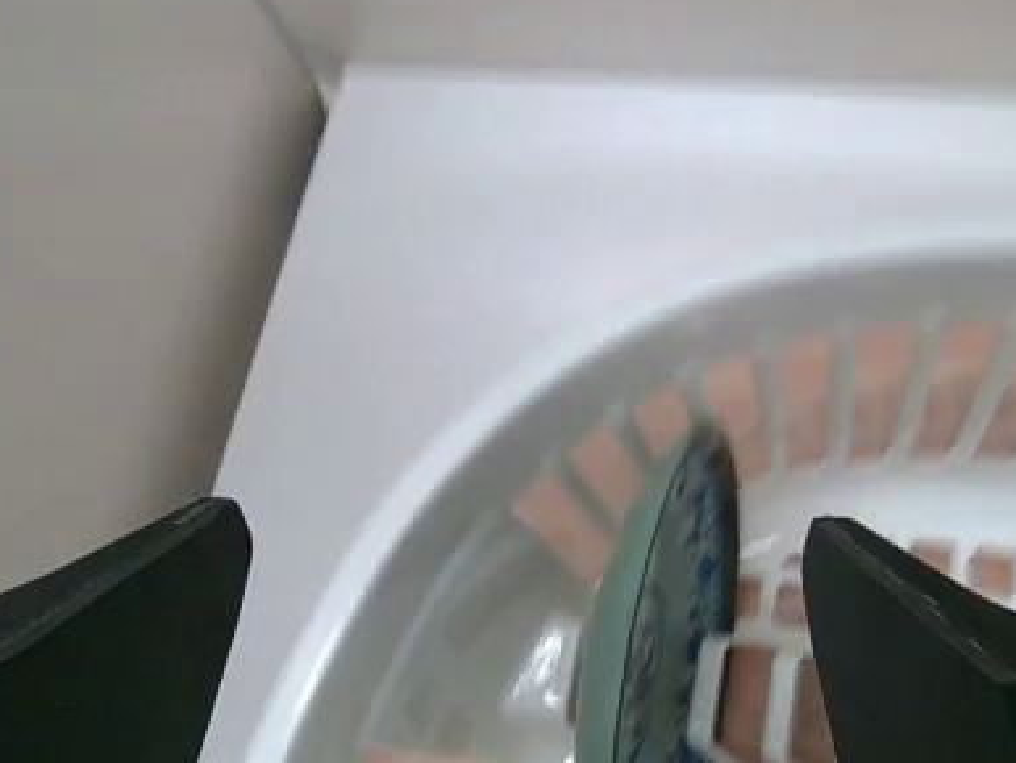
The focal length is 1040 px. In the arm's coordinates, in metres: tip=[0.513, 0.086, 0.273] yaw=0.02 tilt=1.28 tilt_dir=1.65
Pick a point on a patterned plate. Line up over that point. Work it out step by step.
Patterned plate: at (627, 648)
Spot straight below the gripper: (618, 646)
Offset right in the picture: about 0.002 m
Offset up in the picture: about 0.000 m
Picture right, in the arm's axes = (cos(yaw), sin(yaw)) = (cos(0.02), sin(0.02)) = (1.000, 0.020)
Picture up, in the arm's axes = (-sin(yaw), cos(yaw)) = (-0.020, 1.000)
Move = offset right * picture right + offset up * picture up = 0.002 * (1.000, 0.020) + 0.000 * (-0.020, 1.000) = (0.002, 0.000) m
New position = tip + move = (0.513, 0.086) + (0.002, 0.000) = (0.515, 0.086) m
Length of the move = sqrt(0.002^2 + 0.000^2) = 0.002 m
Lined up to begin with (within 0.02 m)? 0.002 < 0.02, so yes
